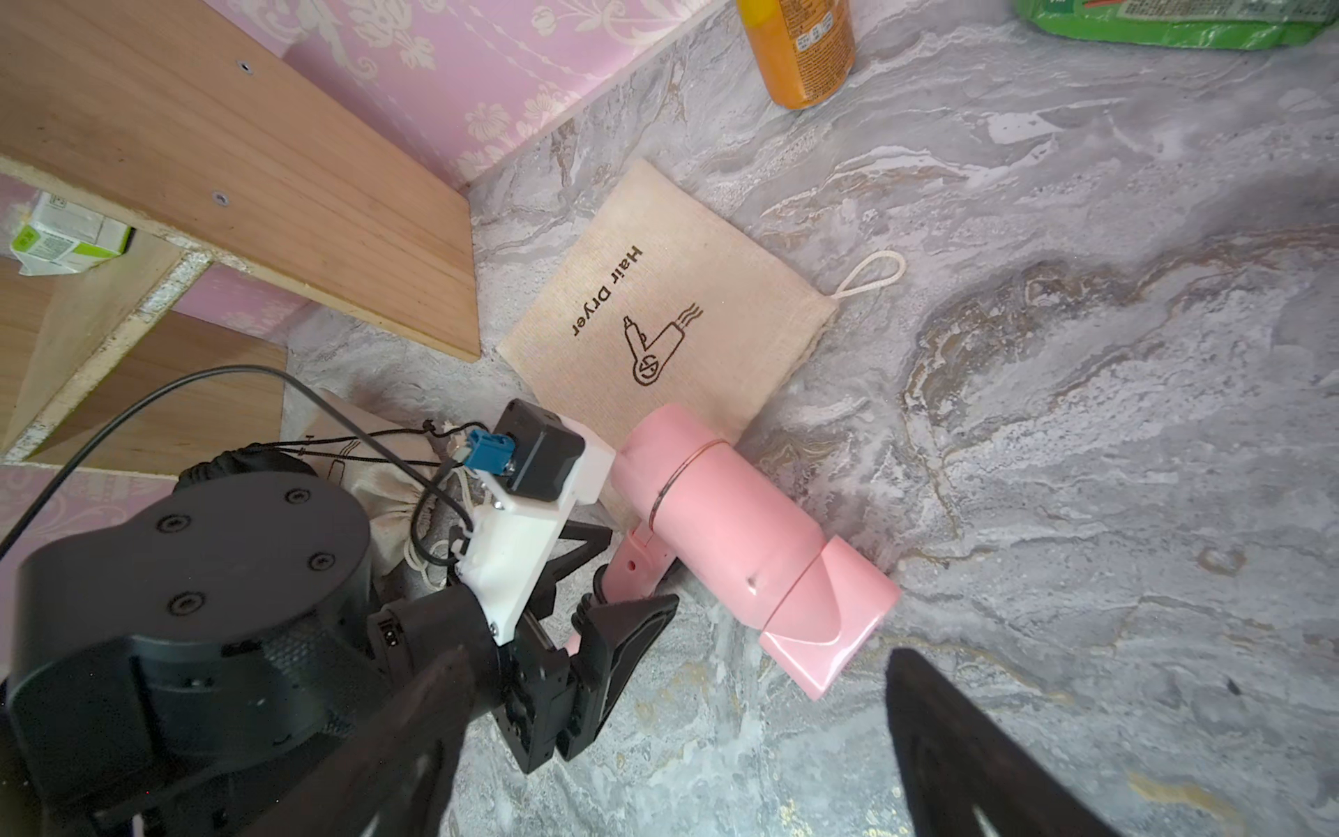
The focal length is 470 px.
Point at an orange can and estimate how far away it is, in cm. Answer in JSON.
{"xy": [802, 39], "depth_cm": 29.9}
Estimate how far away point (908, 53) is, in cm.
32.6
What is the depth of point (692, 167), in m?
0.398
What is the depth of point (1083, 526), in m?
0.227
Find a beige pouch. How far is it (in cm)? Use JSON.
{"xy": [667, 315], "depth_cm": 37.3}
